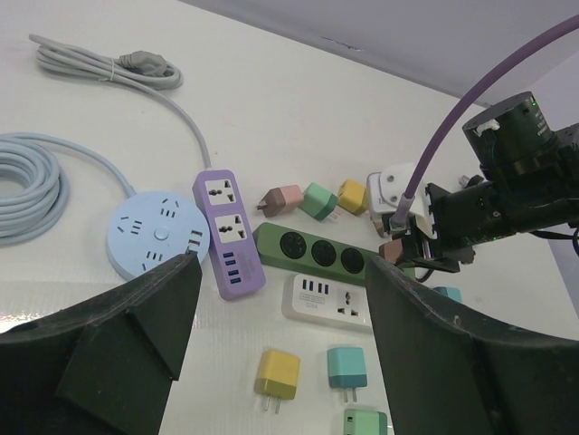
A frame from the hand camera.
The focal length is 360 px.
1. With the camera looking straight north, which compass direction, west or east, leads from the white power strip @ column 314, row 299 toward the round blue socket?
west
2. To bring the white power strip into the middle of the view after focusing on the round blue socket, should I tell the operator to pan right or left?
right
